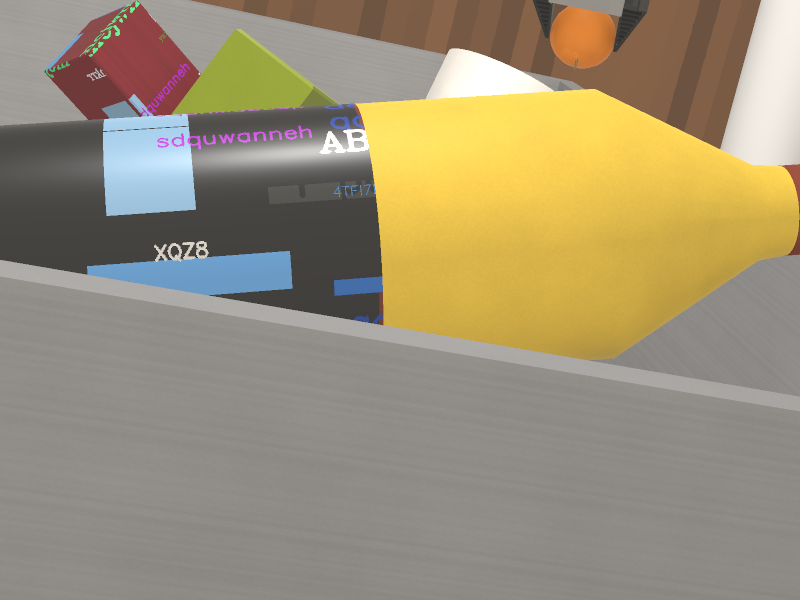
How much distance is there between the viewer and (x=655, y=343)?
0.700 meters

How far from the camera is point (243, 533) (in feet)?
1.120

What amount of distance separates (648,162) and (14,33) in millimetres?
531

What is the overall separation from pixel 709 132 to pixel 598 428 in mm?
3693

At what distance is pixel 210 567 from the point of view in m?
0.343

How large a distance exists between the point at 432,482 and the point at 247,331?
57 mm

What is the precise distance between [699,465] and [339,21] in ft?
10.952

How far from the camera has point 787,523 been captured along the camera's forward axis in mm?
362

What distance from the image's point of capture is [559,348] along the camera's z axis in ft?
1.503

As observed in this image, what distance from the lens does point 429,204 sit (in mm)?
431

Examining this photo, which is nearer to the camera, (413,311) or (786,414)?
(786,414)

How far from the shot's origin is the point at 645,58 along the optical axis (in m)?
3.818

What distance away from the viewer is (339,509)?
0.343 metres

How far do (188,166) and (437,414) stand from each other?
0.130 meters

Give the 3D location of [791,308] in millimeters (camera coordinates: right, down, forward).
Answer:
(151, 3, 572)

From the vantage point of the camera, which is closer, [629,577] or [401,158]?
[629,577]

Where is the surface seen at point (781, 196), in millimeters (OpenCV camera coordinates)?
(123, -33, 475)

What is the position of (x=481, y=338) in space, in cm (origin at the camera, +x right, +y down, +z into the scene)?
(2.5, 1.2, 44.7)

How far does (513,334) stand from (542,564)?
0.107 metres

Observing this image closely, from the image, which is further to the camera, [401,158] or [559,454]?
[401,158]

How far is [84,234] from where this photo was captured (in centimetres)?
41.7
